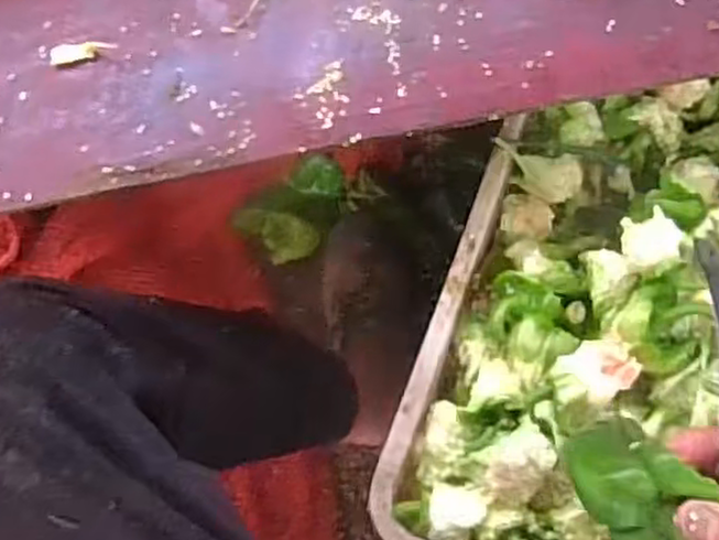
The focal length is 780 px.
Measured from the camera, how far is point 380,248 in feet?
2.949

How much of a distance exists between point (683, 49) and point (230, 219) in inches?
21.59

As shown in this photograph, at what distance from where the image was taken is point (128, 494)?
1.448 ft

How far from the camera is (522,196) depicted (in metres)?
0.654

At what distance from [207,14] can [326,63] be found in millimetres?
115

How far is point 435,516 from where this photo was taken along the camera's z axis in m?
0.562

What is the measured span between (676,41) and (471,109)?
0.167 metres

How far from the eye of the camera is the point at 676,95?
2.089 feet

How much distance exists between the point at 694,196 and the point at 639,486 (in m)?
0.278

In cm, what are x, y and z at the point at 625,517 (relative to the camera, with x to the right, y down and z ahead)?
(13.1, 11.9, 38.9)

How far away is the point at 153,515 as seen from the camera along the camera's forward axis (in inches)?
17.29

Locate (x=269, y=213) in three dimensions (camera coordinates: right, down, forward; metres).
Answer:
(-0.101, -0.070, 0.920)

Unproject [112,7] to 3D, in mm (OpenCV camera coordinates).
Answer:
(-201, -219, 645)

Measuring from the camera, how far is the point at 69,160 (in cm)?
60.4

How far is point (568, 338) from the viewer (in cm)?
57.3

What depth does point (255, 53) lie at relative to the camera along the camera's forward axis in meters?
0.613
